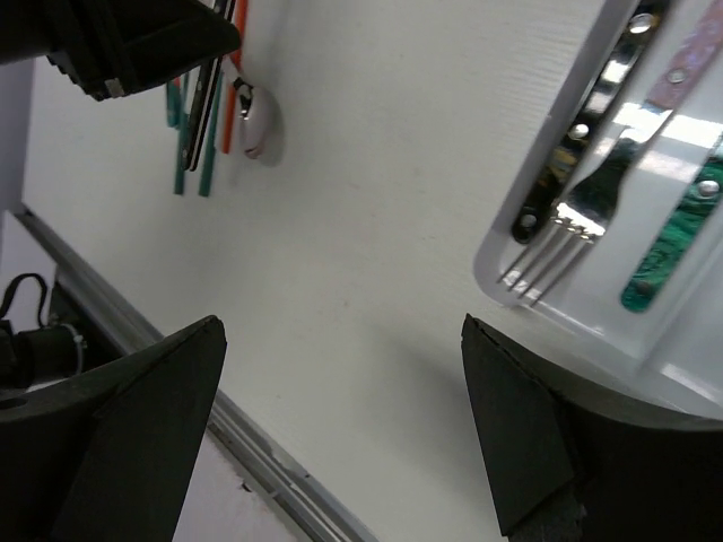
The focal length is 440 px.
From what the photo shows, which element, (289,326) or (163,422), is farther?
(289,326)

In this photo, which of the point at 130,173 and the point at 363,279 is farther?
the point at 130,173

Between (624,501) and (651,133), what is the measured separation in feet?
0.603

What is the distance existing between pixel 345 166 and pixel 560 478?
247mm

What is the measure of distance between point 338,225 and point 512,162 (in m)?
0.120

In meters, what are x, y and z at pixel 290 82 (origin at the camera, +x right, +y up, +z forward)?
(-0.051, 0.140, 0.317)

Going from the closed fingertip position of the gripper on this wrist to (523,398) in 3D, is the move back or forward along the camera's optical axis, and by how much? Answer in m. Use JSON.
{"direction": "back", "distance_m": 0.056}

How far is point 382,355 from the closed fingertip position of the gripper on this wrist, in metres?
0.142

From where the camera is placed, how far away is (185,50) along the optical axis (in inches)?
9.88

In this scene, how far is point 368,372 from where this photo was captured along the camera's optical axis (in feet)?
0.962

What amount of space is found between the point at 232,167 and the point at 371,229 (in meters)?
0.147

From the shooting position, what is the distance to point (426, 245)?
263 millimetres

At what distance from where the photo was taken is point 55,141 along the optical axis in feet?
1.829

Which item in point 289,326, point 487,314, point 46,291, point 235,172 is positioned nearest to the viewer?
point 487,314

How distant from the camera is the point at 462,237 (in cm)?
24.9

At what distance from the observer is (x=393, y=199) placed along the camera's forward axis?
0.898ft

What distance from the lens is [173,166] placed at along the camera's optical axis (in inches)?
16.08

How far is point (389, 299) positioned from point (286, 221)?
10.3 centimetres

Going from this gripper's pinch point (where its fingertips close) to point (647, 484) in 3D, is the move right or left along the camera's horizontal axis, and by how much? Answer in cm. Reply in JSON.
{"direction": "right", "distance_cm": 4.3}

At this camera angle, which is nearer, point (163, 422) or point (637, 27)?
point (163, 422)

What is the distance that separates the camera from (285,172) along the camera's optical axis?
12.81 inches

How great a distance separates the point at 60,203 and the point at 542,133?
59.1 centimetres

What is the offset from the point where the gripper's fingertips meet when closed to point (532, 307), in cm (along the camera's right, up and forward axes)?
(9.4, 0.1, 7.7)

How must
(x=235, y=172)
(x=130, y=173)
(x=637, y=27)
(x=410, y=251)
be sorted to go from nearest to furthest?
1. (x=637, y=27)
2. (x=410, y=251)
3. (x=235, y=172)
4. (x=130, y=173)

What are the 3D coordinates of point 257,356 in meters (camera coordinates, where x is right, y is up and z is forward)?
(-0.085, -0.063, 0.357)

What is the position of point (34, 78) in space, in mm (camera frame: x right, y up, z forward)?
(-439, 267, 586)

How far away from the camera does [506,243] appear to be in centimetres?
23.1
